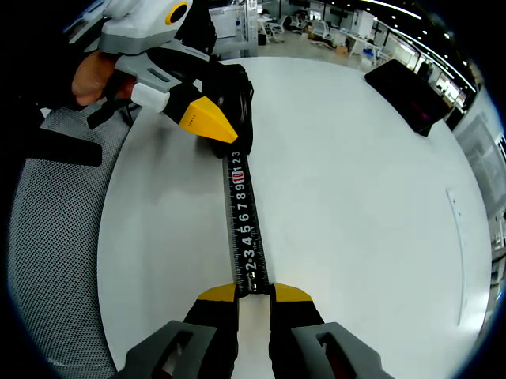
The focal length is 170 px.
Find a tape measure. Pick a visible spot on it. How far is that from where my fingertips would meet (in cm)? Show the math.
Where the fingertips would meet: at (259, 277), depth ≈ 12.5 cm
Tape measure: at (247, 248), depth ≈ 11.8 cm
Ahead = object depth − fingertip depth = 11.8 − 12.5 = -0.7 cm
Right of the fingertips ≈ -0.9 cm
Down from the fingertips ≈ -2.7 cm
Distance = √(ahead² + right² + down²) = √((-0.7)² + (-0.9)² + (-2.7)²) = 2.9 cm
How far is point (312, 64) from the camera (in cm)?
29.9
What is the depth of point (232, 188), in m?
0.14
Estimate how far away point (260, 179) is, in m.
0.17
